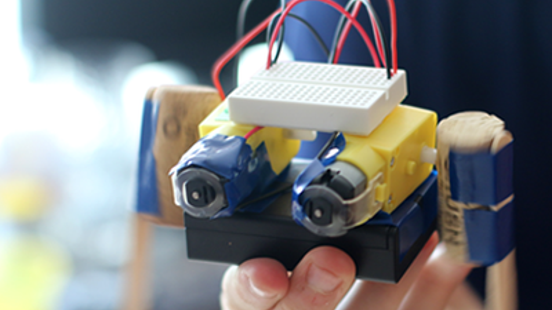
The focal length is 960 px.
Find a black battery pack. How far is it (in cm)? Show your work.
Position in the image: (293, 239)
Edge pixels: (188, 239), (434, 230)
Span in pixels = √((434 - 188)² + (239 - 230)²) = 246 px
Physical span ≈ 7.2 cm
Depth = focal length · physical span / span in pixels = 960 · 7.2 / 246 = 28.1 cm
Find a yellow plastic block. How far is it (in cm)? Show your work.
Position in the image: (395, 153)
Edge pixels: (374, 193), (420, 109)
Span in pixels = √((420 - 374)² + (193 - 109)²) = 96 px
Physical span ≈ 2.8 cm
Depth = focal length · physical span / span in pixels = 960 · 2.8 / 96 = 28.0 cm
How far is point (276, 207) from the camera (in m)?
0.285
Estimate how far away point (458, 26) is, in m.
0.467
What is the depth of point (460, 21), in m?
0.466
